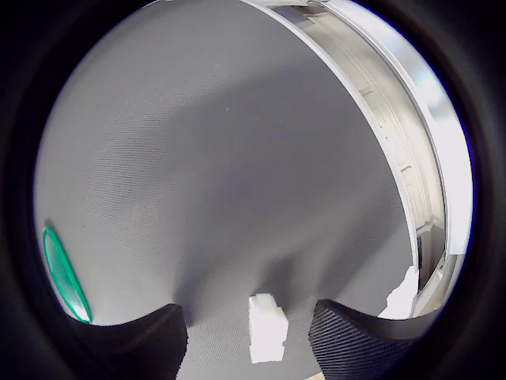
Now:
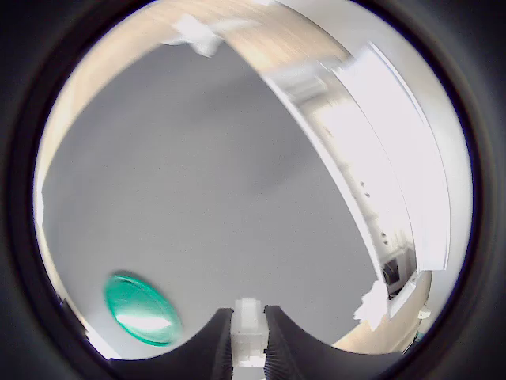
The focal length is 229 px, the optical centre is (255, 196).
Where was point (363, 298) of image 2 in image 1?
[388, 297]
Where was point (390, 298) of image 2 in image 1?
[417, 295]
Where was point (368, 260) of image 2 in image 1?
[403, 229]
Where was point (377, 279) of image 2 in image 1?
[411, 264]
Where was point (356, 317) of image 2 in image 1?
hidden
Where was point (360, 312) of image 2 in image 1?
hidden
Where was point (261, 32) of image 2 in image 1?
out of view
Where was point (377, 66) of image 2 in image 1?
out of view
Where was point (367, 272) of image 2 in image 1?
[400, 252]
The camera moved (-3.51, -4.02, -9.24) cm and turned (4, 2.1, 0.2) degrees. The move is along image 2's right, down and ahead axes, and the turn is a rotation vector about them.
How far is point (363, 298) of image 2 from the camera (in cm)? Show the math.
In image 1: (388, 297)
Lens distortion: too large to triangulate
Depth ≈ 18.7 cm
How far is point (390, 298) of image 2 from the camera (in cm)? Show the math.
In image 1: (417, 295)
Lens distortion: too large to triangulate
Depth ≈ 21.0 cm
